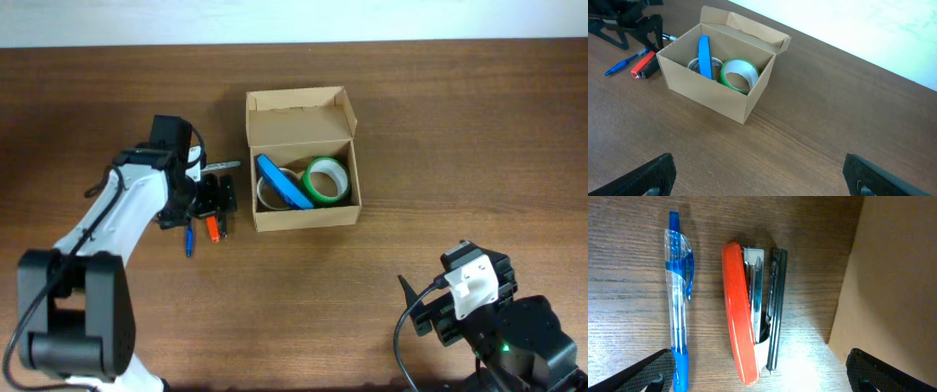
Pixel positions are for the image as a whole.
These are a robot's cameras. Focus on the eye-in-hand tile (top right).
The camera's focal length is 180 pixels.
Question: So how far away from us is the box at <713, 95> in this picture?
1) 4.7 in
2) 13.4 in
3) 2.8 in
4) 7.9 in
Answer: 2)

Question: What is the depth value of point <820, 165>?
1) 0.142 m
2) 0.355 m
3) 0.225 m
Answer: 2)

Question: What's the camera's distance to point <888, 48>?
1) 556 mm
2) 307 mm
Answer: 1)

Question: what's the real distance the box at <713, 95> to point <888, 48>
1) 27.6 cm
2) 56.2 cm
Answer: 2)

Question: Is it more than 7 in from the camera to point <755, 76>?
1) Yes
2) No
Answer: 1)

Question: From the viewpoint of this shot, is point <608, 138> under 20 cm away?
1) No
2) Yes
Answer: 1)

